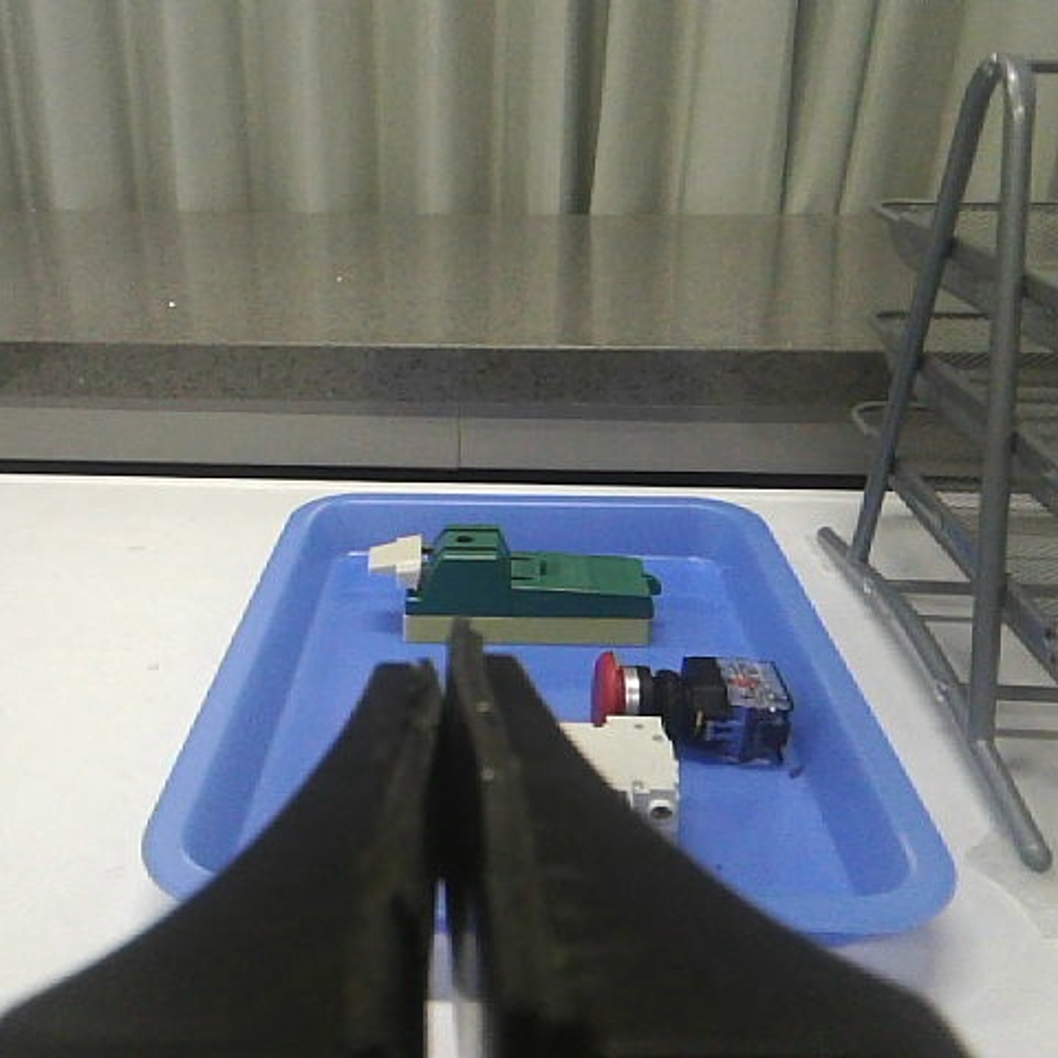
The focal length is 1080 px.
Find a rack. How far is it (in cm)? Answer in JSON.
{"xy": [1010, 439], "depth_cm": 40.6}
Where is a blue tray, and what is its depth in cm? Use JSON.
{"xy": [825, 838], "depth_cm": 39.3}
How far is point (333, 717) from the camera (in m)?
0.47
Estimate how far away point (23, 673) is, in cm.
51.1
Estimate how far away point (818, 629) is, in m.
0.48
